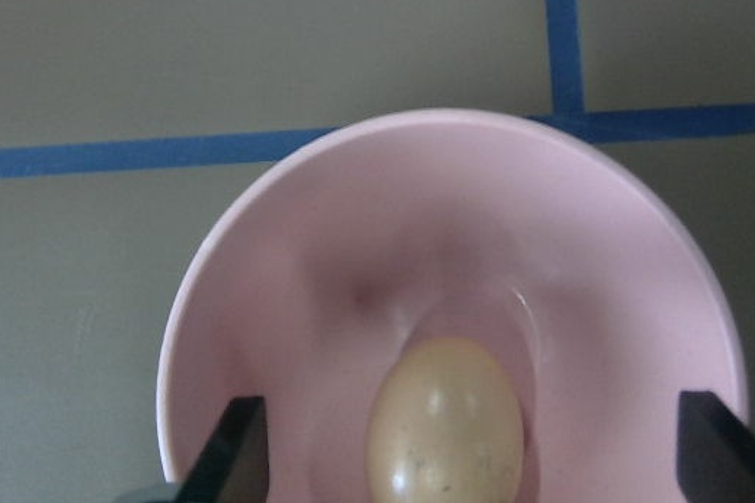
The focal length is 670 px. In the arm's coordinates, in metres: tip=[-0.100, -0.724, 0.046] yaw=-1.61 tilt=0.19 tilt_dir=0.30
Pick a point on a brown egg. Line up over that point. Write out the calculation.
Brown egg: pixel (444, 441)
Where the gripper would land: (465, 389)
Offset right in the image ≈ -0.006 m
Offset up in the image ≈ -0.012 m
Image right, in the arm's axes = (cos(yaw), sin(yaw)) = (cos(-1.61), sin(-1.61)) = (-0.039, -0.999)
Image up, in the arm's axes = (-sin(yaw), cos(yaw)) = (0.999, -0.039)
Move = offset right × image right + offset up × image up = -0.006 × (-0.039, -0.999) + (-0.012) × (0.999, -0.039) = (-0.012, 0.006) m
Target = tip + move = (-0.100, -0.724) + (-0.012, 0.006) = (-0.112, -0.718) m
Distance to move = √((-0.012)² + 0.006²) = 0.013 m
Lined up already (within 0.02 m)? 0.013 < 0.02, so yes
